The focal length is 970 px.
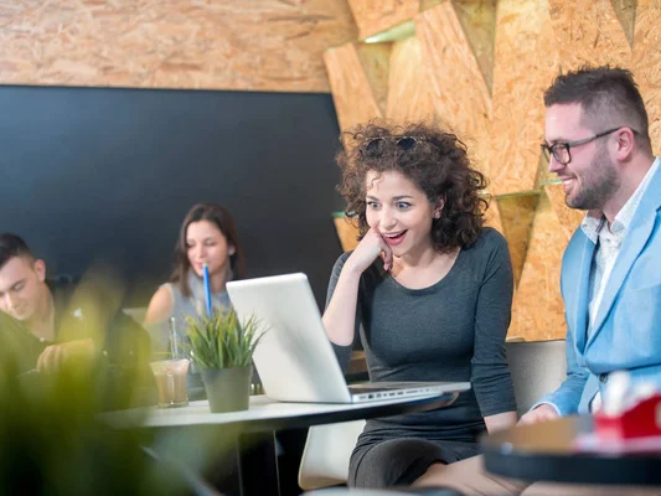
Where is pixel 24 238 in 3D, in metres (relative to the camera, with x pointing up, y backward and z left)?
(0.04, -4.66, 1.46)

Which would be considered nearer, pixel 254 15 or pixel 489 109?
pixel 489 109

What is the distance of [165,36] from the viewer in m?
5.03

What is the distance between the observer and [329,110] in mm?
5488

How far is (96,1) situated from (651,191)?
355cm

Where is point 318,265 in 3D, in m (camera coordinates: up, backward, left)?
(-0.10, -5.43, 0.07)

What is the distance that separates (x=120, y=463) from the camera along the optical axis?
47 cm

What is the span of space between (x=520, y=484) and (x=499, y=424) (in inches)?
16.8

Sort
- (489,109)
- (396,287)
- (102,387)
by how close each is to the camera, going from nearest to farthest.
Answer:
1. (102,387)
2. (396,287)
3. (489,109)

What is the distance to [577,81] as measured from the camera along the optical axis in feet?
7.30

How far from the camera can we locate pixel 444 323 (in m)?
2.46

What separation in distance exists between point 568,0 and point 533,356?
1.61 metres

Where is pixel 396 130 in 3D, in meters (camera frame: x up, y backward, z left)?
(0.34, -2.82, -0.19)

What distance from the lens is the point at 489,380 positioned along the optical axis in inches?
93.6

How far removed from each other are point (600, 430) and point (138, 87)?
413 centimetres

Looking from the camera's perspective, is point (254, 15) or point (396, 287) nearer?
point (396, 287)

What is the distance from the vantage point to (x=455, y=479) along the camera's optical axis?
6.64 ft

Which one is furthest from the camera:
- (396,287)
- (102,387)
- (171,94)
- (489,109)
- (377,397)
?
(171,94)

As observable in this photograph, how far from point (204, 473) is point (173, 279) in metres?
3.81

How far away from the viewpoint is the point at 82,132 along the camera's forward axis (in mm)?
4815

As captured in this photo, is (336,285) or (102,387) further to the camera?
(336,285)

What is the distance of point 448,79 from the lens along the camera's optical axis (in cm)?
453

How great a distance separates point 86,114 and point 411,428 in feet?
9.82
